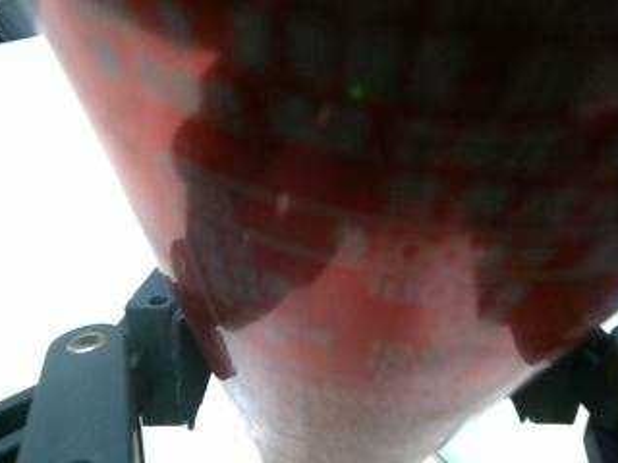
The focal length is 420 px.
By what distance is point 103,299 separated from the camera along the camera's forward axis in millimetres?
194

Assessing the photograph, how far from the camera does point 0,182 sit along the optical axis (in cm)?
24.4

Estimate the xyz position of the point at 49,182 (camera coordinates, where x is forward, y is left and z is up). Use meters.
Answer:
(0.248, 0.156, 0.030)

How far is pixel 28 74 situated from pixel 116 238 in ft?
0.711

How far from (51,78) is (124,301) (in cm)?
24.3

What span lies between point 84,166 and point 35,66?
0.157 m

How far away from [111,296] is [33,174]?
0.113 metres

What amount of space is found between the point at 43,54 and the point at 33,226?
0.731ft

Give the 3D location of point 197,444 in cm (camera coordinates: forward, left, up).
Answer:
(15.4, 4.1, -7.9)

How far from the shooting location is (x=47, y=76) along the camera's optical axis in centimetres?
33.7

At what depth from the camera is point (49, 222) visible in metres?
0.225

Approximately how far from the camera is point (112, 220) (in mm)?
229

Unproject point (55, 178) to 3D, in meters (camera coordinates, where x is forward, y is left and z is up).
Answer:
(0.250, 0.154, 0.032)

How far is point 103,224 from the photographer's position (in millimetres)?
226

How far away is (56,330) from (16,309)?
0.024m

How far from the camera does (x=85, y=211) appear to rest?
0.765ft

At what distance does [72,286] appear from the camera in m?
0.197

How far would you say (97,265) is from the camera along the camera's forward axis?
0.208 m
